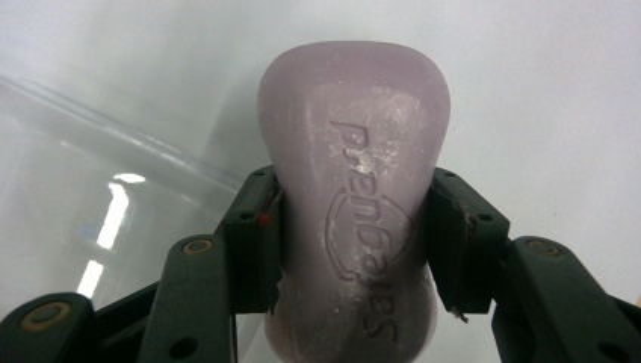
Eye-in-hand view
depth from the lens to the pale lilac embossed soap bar 0.070 m
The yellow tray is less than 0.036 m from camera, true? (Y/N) can't see any yellow tray
